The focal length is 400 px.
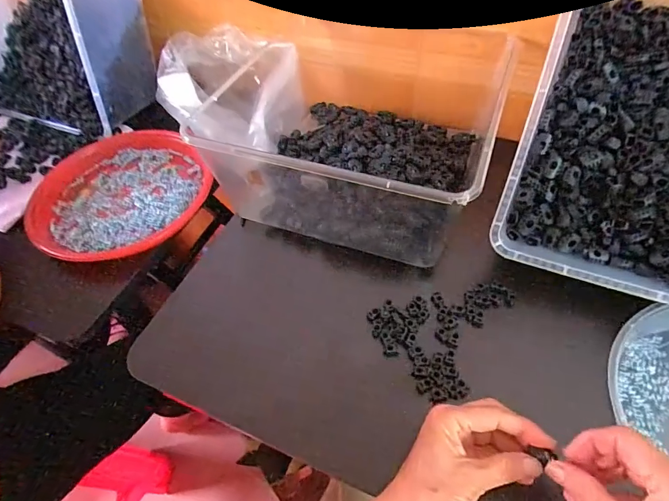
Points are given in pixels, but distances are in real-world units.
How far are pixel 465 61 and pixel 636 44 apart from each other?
0.617 ft

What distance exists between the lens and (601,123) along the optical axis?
1.290 ft

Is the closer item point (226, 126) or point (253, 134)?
point (253, 134)

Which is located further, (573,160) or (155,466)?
(155,466)

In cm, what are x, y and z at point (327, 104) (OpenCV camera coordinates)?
(-1.1, -23.5, 64.6)

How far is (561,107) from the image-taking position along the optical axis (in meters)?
0.404

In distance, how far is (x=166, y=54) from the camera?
1.999ft

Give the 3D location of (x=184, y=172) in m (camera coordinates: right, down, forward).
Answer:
(-0.221, -0.115, 0.588)

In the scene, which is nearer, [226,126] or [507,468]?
[507,468]

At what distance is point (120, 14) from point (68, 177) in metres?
0.259

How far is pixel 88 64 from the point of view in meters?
0.567

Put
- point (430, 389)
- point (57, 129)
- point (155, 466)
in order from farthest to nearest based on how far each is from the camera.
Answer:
point (155, 466) > point (57, 129) > point (430, 389)

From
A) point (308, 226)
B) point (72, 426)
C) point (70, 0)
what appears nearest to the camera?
point (308, 226)

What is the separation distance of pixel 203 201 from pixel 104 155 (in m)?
0.223

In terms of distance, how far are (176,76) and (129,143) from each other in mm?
130

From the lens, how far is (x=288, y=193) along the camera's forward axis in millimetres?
493

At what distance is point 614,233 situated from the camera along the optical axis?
386mm

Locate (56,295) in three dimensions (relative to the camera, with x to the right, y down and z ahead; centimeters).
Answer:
(-35.6, 5.7, 51.1)

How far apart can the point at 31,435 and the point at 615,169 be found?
766 mm

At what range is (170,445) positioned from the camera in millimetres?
1046

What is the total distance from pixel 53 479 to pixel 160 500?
0.469m

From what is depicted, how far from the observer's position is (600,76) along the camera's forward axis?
1.328 feet

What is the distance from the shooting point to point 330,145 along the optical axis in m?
0.518
